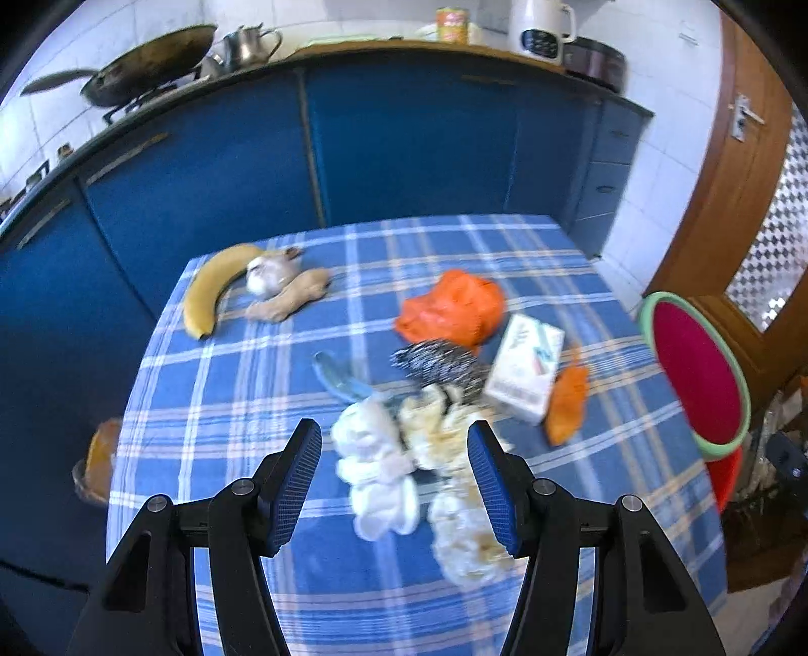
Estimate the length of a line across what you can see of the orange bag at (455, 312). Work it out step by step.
True span: about 7.2 cm
Endpoints: (413, 297), (496, 328)
Span in pixels = sqrt((496 - 413)^2 + (328 - 297)^2) = 89 px
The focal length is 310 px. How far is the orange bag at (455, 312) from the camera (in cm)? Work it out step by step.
Distance from the camera = focal length * true span / span in pixels = 310 * 7.2 / 89 = 25.1 cm
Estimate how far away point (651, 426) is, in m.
0.203
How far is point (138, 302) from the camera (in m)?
0.422
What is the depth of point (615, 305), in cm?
29.3
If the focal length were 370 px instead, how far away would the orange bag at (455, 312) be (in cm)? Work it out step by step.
Distance from the camera = focal length * true span / span in pixels = 370 * 7.2 / 89 = 29.9 cm
